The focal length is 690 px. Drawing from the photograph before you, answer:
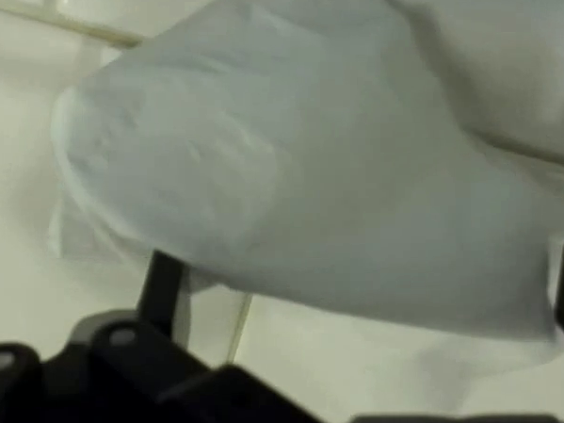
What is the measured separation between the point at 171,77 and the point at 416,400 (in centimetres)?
13.1

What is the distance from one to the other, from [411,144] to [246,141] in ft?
0.134

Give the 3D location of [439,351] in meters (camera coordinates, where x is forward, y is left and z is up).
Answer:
(0.215, -0.048, -0.043)

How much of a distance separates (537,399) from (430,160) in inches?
3.88

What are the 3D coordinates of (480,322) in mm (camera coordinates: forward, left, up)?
(174, -49, -27)

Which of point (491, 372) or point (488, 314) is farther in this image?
point (491, 372)

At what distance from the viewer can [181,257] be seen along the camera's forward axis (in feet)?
0.518

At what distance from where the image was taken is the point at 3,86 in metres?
0.182

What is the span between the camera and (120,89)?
0.161m

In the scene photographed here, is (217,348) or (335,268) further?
(217,348)

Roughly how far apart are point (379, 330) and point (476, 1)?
0.326ft

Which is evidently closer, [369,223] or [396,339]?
[369,223]

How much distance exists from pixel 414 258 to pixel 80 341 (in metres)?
0.082

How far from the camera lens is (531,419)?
101mm

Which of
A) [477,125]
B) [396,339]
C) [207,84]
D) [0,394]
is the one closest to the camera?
[0,394]

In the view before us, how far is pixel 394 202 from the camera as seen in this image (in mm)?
166

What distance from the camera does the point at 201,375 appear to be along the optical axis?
0.098 m

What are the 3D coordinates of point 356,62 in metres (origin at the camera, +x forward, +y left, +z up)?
(0.166, -0.018, 0.036)

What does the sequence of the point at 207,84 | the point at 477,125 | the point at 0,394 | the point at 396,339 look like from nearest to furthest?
1. the point at 0,394
2. the point at 207,84
3. the point at 477,125
4. the point at 396,339

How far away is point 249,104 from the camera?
161 mm

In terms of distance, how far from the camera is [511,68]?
174 millimetres

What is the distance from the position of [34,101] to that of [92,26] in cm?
2.8

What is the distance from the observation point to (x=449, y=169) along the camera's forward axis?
0.557 ft
